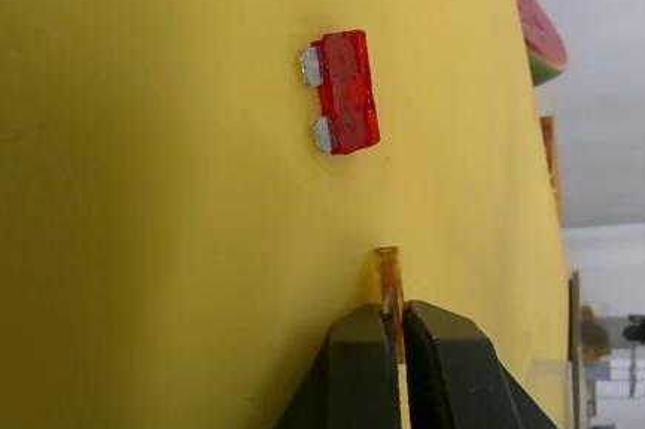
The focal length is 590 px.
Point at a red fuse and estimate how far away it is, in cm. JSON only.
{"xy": [334, 63], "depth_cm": 8.9}
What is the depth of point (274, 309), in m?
0.08
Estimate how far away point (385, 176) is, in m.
0.12
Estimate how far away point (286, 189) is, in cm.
8.7
